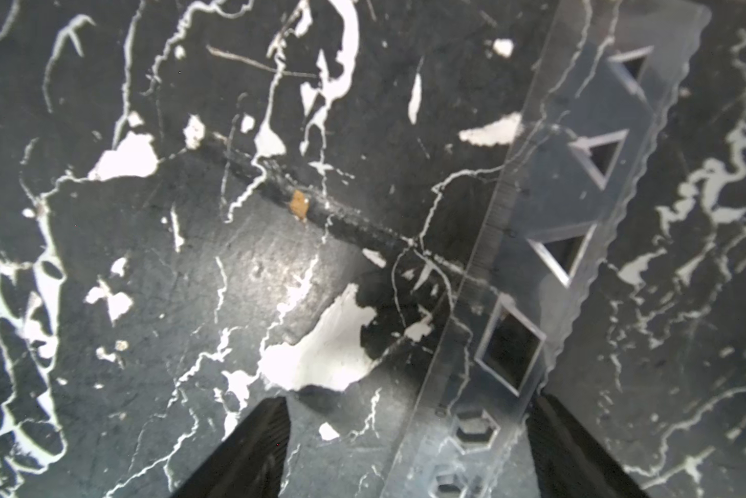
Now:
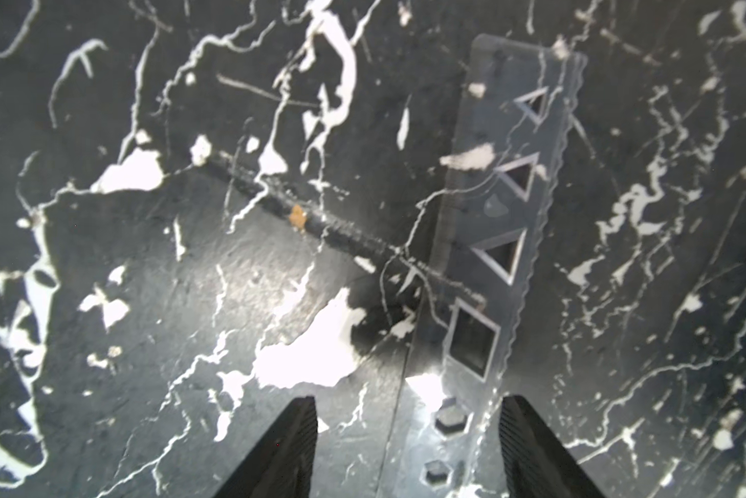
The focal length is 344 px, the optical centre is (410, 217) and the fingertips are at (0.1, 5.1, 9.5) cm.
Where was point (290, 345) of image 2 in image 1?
[295, 344]
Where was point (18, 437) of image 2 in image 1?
[40, 426]
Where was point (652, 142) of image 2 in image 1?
[735, 103]
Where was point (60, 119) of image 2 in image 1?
[55, 103]
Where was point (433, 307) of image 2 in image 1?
[452, 307]
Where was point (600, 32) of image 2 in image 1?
out of view
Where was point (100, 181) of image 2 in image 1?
[96, 168]
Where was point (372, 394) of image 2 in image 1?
[385, 402]
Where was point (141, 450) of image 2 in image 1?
[152, 446]
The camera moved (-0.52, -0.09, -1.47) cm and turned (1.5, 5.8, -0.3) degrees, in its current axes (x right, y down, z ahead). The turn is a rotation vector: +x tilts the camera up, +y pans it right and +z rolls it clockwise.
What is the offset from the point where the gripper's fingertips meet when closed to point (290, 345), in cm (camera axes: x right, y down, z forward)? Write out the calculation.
Same point in image 1: (295, 344)
Lens distortion: small
With the camera's turn undone = (295, 344) rotated by (-1.5, -5.8, 0.3) degrees = (253, 359)
Disparity in x = 253 - 290 = -37 px
Pixels from centre = 253 - 410 = -157 px
Depth = (focal length × move right - pixels from centre × move ahead) / disparity = (344 × (-0.52) - (-157) × (-1.47)) / (-37) = (-178.88 - 230.79) / (-37) = -409.67 / (-37) = 11.1 cm
Right of the camera ≈ -3.9 cm
Down from the camera ≈ 3.8 cm
From the fingertips = (right, down, depth) - fingertips = (-3.9, 3.8, 11.1) - (0.1, 5.1, 9.5) = (-4.0, -1.3, 1.6) cm
Would closing now pinch that exact spot? no
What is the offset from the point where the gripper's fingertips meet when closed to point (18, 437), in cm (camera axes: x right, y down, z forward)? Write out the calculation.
Same point in image 1: (40, 426)
Lens distortion: small
With the camera's turn undone = (40, 426) rotated by (-1.5, -5.8, 0.3) degrees = (-54, 465)
Disparity in x = -54 - 18 = -72 px
Pixels from centre = -54 - 410 = -464 px
Depth = (focal length × move right - pixels from centre × move ahead) / disparity = (344 × (-0.52) - (-464) × (-1.47)) / (-72) = (-178.88 - 682.08) / (-72) = -860.96 / (-72) = 12.0 cm
Right of the camera ≈ -13.7 cm
Down from the camera ≈ 7.2 cm
From the fingertips = (right, down, depth) - fingertips = (-13.7, 7.2, 12.0) - (0.1, 5.1, 9.5) = (-13.8, 2.1, 2.5) cm
Would closing now pinch that exact spot? no
